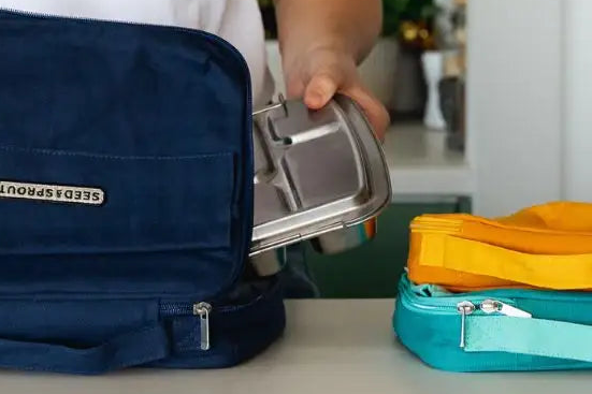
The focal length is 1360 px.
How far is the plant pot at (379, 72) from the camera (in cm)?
273.2
